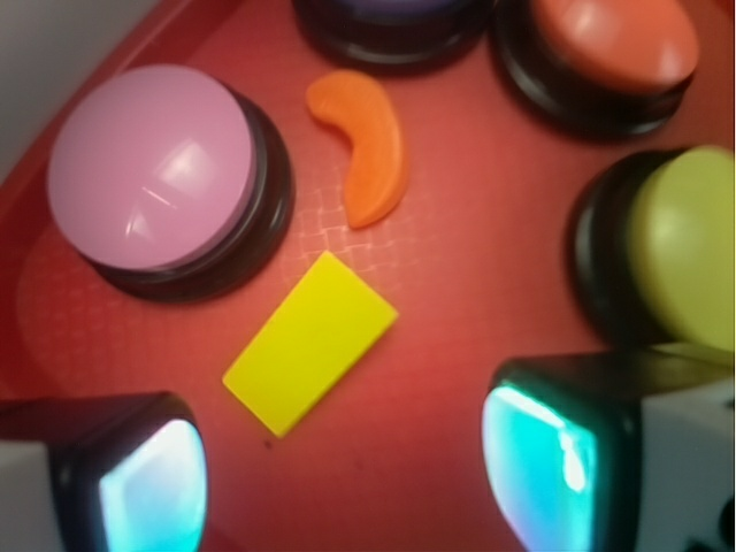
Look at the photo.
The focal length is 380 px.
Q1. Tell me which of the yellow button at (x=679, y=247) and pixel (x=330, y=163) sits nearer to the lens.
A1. yellow button at (x=679, y=247)

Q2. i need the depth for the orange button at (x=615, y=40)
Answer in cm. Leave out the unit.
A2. 12.1

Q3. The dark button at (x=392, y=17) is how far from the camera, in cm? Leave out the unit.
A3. 13.4

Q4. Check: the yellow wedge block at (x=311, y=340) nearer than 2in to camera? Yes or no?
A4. No.

